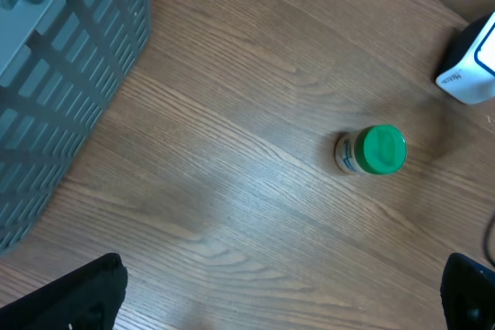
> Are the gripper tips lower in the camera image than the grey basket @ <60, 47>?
yes
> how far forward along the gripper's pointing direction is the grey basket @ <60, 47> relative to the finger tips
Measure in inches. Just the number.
5.3
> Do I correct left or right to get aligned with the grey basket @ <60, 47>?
left
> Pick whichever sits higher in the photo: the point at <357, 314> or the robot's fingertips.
the robot's fingertips
